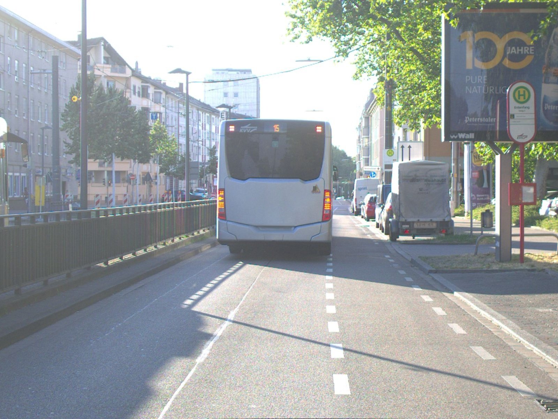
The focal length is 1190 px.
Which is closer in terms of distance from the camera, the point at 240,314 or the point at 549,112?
the point at 240,314

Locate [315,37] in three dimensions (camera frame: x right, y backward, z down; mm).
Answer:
(1736, -57694, -8268)

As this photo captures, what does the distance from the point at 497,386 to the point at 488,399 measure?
0.63 m

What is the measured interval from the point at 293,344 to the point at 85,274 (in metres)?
6.36

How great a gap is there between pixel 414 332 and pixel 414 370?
2.94 meters

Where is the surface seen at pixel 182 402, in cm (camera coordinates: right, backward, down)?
(-70, -878, 141)

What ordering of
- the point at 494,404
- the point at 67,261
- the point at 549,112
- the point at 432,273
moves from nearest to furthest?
the point at 494,404
the point at 67,261
the point at 432,273
the point at 549,112

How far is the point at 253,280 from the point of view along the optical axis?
2009cm

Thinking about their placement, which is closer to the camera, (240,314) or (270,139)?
(240,314)

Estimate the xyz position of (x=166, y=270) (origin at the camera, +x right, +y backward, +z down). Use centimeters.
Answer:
(-203, -2153, 108)

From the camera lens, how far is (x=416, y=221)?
37.2 meters

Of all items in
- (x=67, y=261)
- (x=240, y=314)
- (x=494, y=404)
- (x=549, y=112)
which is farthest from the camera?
(x=549, y=112)

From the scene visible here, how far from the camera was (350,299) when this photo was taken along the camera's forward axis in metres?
17.2

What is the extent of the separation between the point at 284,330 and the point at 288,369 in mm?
2932

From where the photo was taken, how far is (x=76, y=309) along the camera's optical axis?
14.2 metres

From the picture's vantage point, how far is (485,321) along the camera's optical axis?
47.4ft

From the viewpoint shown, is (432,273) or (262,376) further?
(432,273)

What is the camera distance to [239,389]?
9313 millimetres

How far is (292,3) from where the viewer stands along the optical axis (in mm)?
55414

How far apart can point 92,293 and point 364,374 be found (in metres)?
6.79

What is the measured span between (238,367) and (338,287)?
8934 millimetres

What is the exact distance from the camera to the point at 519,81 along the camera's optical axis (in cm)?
2456

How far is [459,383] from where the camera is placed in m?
9.60
